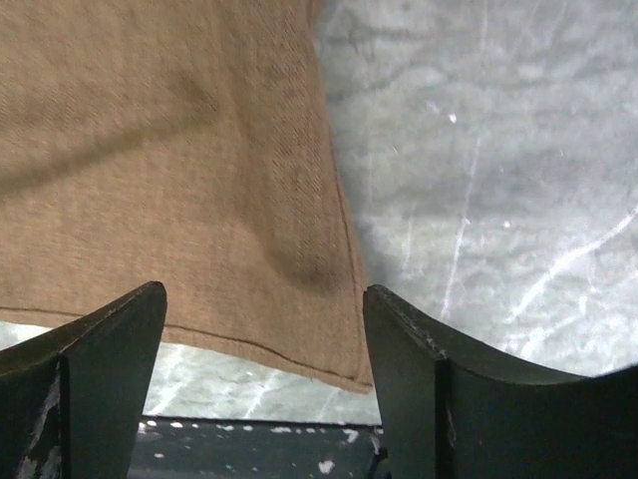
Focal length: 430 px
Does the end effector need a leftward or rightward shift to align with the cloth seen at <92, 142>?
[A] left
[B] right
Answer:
[A] left
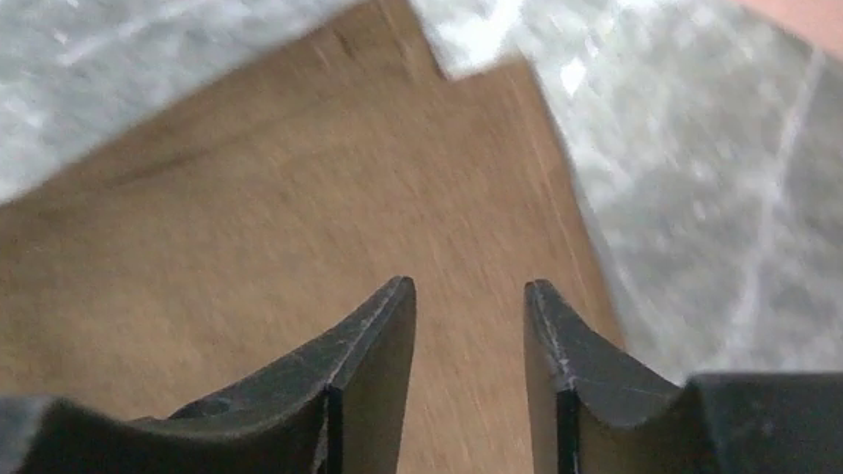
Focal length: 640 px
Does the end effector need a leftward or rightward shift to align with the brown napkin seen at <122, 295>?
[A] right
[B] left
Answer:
[B] left
